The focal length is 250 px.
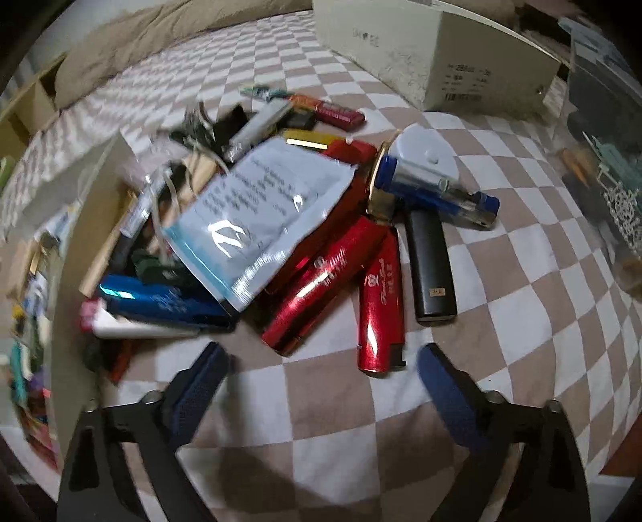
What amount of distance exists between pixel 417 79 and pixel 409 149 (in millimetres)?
120

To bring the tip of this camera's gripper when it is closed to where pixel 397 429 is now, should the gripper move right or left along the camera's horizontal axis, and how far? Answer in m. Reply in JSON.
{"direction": "right", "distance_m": 0.036}

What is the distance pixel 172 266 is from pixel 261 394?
0.083 meters

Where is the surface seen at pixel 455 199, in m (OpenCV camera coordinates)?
(0.080, -0.045, 0.125)

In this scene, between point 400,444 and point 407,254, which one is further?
point 407,254

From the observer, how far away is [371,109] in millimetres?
191

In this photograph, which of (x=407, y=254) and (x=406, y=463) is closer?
(x=406, y=463)

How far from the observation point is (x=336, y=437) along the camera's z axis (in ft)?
0.320

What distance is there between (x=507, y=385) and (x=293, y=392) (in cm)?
11.7

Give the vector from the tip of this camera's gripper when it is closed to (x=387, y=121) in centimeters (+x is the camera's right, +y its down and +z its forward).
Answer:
(5.8, -17.3, 5.1)

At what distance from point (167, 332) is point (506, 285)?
201mm

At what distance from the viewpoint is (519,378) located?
95mm

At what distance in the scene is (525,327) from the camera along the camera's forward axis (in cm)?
10.6

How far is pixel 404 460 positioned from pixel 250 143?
22.0cm

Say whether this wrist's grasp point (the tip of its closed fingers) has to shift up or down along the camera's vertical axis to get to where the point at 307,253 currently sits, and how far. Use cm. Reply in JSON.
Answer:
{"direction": "up", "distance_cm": 4.7}

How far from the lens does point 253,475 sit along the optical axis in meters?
0.092

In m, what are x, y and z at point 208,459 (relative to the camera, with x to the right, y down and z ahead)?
(-0.062, 0.101, 0.096)

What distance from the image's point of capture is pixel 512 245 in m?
0.126

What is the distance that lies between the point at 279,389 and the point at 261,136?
0.172 metres

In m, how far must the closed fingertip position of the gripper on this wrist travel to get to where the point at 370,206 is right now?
0.080

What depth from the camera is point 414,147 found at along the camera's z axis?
0.130 m

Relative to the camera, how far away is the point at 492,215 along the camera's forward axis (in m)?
0.124

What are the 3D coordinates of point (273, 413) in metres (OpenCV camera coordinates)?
(-0.023, 0.068, 0.106)

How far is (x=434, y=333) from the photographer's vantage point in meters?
0.115
